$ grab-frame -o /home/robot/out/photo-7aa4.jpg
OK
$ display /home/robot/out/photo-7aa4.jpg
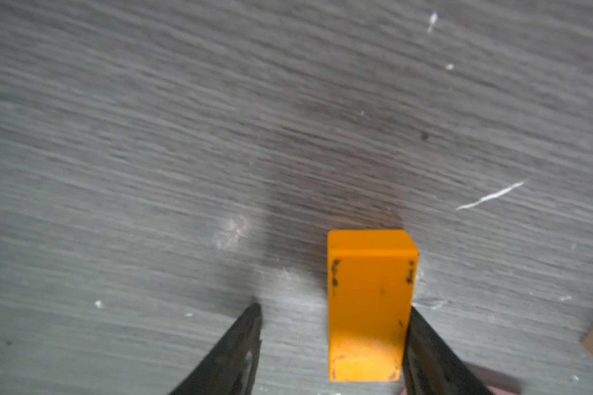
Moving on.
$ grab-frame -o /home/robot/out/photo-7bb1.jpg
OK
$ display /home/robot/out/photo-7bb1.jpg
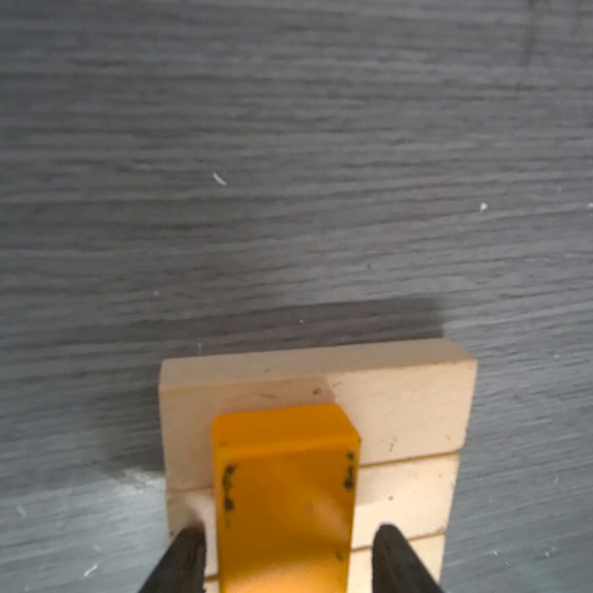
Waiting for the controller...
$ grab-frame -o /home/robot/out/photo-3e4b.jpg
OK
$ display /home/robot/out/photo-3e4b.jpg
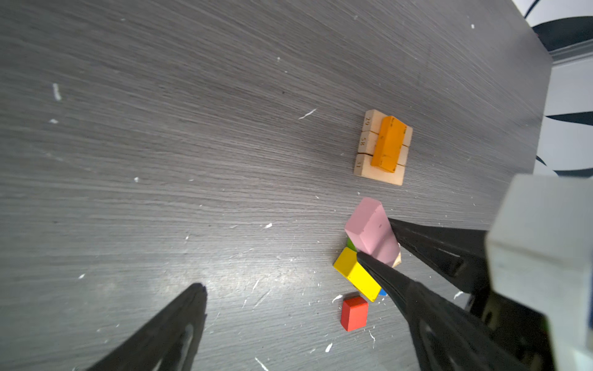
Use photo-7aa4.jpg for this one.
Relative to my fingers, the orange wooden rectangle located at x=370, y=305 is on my right.
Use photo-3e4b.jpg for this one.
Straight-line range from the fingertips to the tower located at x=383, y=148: 19 centimeters.
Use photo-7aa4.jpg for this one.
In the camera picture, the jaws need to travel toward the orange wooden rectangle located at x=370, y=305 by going up.
